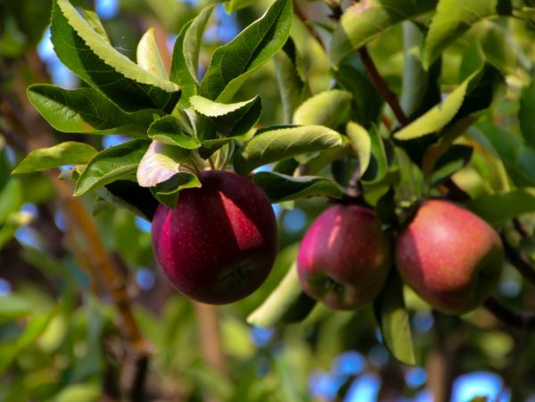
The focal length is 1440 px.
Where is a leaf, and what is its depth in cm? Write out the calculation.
Location: (86, 112)
Edge pixels: (28, 97), (148, 126)
Apparent span = sqrt((148 - 28)^2 + (126 - 97)^2) = 123 px
Physical span ≈ 6.8 cm
Distance from the camera = focal length * physical span / apparent span = 1440 * 6.8 / 123 = 79.6 cm
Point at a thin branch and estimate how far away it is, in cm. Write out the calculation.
Location: (382, 86)
Edge pixels: (359, 49), (406, 124)
Apparent span = sqrt((406 - 359)^2 + (124 - 49)^2) = 89 px
Physical span ≈ 5.5 cm
Distance from the camera = focal length * physical span / apparent span = 1440 * 5.5 / 89 = 89.0 cm
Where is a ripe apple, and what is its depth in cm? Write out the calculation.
Location: (217, 238)
Edge pixels: (190, 297), (244, 178)
Apparent span = sqrt((244 - 190)^2 + (297 - 178)^2) = 131 px
Physical span ≈ 7.1 cm
Distance from the camera = focal length * physical span / apparent span = 1440 * 7.1 / 131 = 78.0 cm
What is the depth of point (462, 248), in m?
0.867
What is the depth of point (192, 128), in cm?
80.1
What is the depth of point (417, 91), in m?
0.928
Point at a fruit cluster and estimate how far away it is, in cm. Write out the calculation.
Location: (328, 251)
Edge pixels: (154, 235), (502, 262)
Apparent span = sqrt((502 - 154)^2 + (262 - 235)^2) = 349 px
Physical span ≈ 21.1 cm
Distance from the camera = focal length * physical span / apparent span = 1440 * 21.1 / 349 = 87.1 cm
